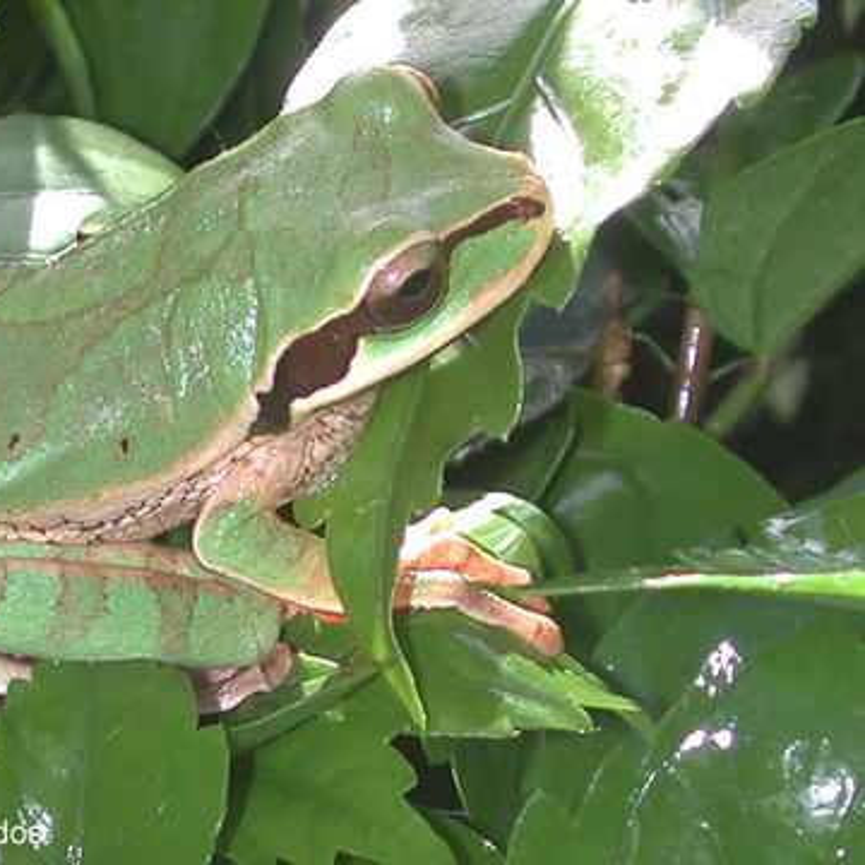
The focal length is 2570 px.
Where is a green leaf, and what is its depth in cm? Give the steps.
Location: (409, 476)
Edges: (352, 625), (525, 294)
Span in the image = sqrt((525 - 352)^2 + (625 - 294)^2) = 373 px
Physical span: about 2.3 cm
Distance from the camera = focal length * physical span / span in the image = 2570 * 2.3 / 373 = 15.8 cm
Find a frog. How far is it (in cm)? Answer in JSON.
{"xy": [150, 419], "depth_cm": 17.8}
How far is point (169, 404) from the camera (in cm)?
17.8
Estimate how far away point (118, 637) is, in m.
0.174
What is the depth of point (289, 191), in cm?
17.3
